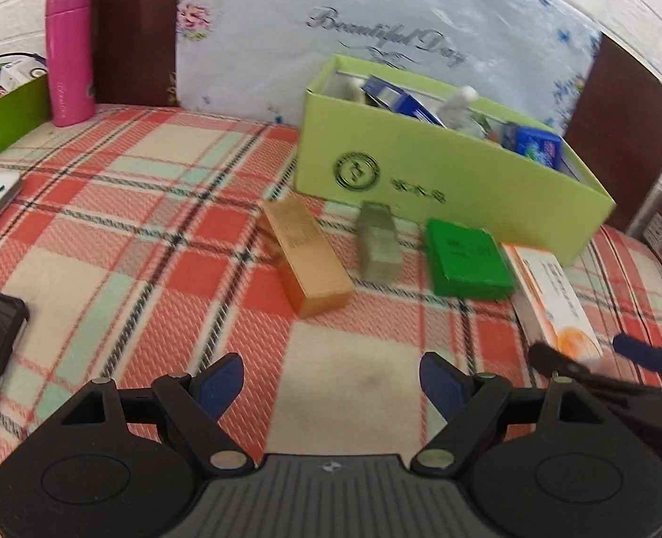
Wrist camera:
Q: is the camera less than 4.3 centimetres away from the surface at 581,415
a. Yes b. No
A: b
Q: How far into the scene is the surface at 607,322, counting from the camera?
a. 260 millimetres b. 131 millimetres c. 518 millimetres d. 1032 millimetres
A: a
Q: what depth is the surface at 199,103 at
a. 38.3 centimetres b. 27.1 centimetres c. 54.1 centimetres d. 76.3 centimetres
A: a
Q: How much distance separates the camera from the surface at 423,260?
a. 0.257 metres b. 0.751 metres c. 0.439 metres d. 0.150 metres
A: a
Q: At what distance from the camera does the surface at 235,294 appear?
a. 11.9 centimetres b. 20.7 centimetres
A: b
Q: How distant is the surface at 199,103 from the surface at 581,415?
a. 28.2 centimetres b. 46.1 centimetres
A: b
